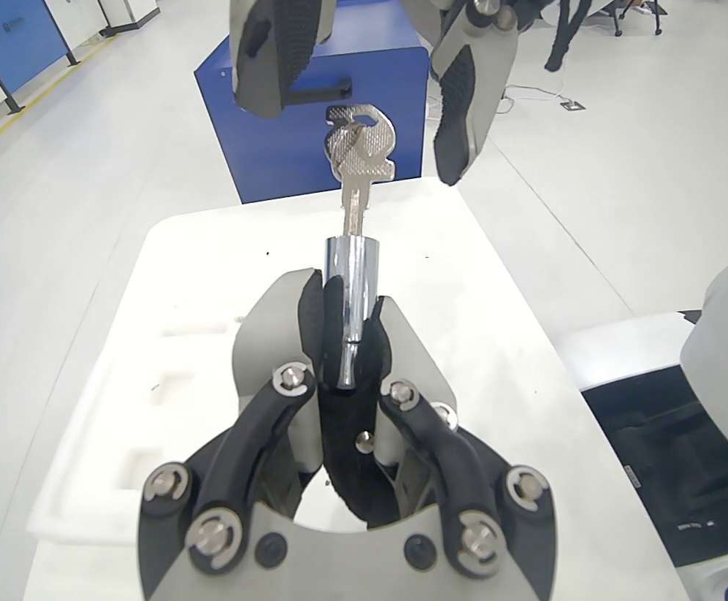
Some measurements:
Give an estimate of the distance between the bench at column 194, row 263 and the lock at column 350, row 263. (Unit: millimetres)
544 mm
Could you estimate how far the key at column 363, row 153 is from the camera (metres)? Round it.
0.13 m
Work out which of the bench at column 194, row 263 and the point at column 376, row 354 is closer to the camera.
the point at column 376, row 354
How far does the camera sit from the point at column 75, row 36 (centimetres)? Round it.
380 cm
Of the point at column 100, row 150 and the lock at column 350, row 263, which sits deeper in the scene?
the point at column 100, row 150
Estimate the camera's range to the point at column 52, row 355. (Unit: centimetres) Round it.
119 cm
